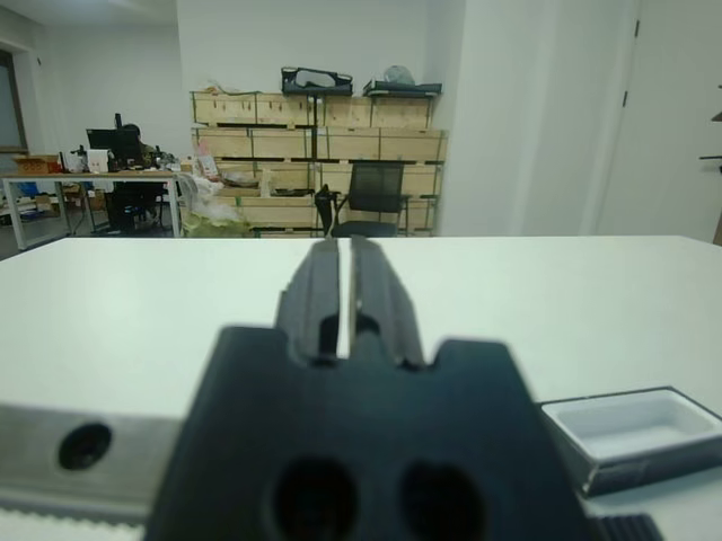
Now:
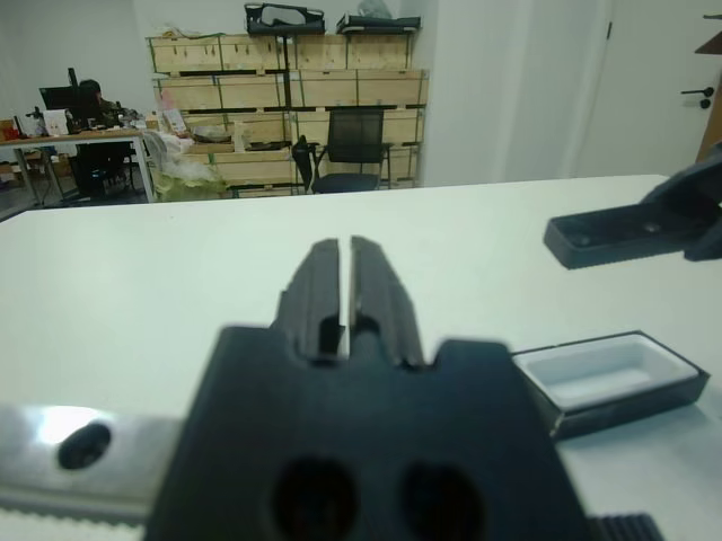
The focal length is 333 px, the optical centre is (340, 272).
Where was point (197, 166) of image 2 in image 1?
[225, 207]
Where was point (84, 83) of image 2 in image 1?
[126, 127]
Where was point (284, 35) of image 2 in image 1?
[315, 95]
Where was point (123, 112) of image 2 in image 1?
[161, 155]
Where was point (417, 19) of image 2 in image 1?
[439, 85]
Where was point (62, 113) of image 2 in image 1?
[105, 152]
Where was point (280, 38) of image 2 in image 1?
[311, 98]
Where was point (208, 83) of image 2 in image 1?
[242, 134]
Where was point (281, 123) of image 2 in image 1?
[306, 172]
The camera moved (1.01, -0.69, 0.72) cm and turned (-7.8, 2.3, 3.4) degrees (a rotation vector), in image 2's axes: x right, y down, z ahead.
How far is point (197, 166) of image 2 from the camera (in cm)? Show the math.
In image 1: (225, 207)
Lens distortion: small
Corrected for the turn = (225, 207) rotated by (7.8, -2.3, -3.4) degrees = (200, 165)
Shift in x = 200 - 197 = 3 px, too small to triangulate
Depth by eye ~ 220.0 cm
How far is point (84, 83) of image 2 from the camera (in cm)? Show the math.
In image 1: (126, 127)
Lens distortion: small
Corrected for the turn = (126, 127) rotated by (7.8, -2.3, -3.4) degrees = (80, 79)
Shift in x = 80 - 84 = -4 px, too small to triangulate
Depth by eye ~ 300.3 cm
